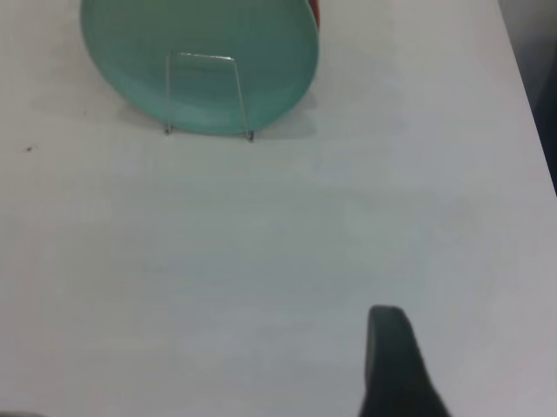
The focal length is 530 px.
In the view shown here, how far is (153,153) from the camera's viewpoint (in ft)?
1.71

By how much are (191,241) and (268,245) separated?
6.9 centimetres

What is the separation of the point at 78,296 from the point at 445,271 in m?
0.32

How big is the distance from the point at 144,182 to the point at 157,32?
0.473 feet

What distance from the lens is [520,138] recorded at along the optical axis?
557 mm

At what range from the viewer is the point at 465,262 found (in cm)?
47.8

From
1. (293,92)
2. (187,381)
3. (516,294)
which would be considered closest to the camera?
(187,381)

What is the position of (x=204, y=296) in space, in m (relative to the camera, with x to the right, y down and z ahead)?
(-0.059, 0.071, 0.449)

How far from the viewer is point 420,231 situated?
493mm

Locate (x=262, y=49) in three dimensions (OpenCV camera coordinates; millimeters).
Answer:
(-11, -160, 515)

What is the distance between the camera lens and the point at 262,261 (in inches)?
18.42

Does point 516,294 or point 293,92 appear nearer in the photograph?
point 516,294

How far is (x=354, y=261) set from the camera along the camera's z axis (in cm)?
47.3

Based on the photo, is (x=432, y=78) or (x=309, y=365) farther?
(x=432, y=78)

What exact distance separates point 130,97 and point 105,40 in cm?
5.7

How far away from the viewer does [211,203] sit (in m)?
0.50

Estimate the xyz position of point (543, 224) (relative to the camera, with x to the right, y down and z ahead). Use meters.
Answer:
(0.254, 0.011, 0.504)

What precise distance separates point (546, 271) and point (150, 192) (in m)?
0.37

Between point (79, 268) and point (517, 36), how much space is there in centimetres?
67.8

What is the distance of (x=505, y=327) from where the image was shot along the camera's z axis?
44.8 cm

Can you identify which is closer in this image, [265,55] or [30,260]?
[30,260]

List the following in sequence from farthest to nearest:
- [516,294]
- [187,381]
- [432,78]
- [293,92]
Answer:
[432,78]
[293,92]
[516,294]
[187,381]

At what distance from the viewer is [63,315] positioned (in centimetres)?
43.4
